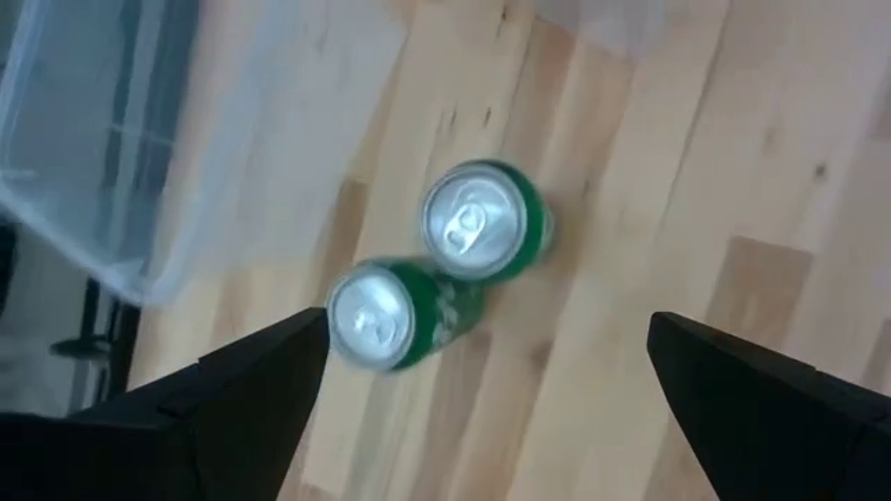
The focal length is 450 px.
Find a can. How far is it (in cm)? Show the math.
Position in the image: (404, 308)
Endpoints: (403, 259), (407, 368)
Size in the image = √((407 - 403)² + (368 - 259)²) = 109 px
Real size ≈ 5.8 cm
Depth = focal length · real size / size in the image = 450 · 5.8 / 109 = 23.9 cm
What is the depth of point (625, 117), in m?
0.30
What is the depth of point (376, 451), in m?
0.38
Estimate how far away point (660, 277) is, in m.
0.30
